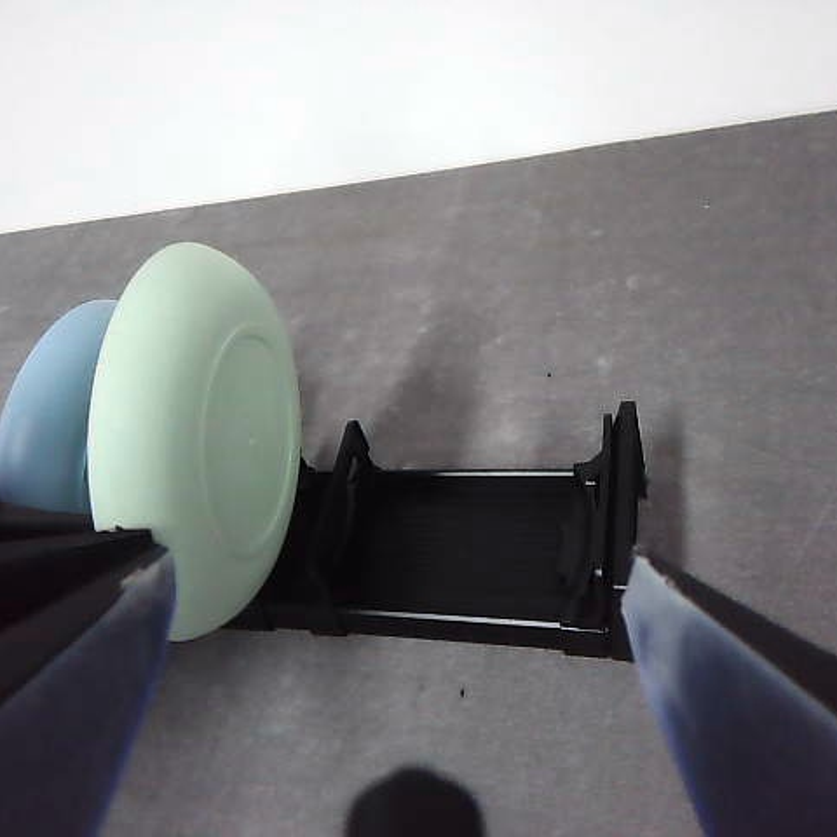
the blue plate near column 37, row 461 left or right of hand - left
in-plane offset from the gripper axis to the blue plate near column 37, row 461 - 186 mm left, 95 mm down
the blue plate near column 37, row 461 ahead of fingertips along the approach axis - 253 mm
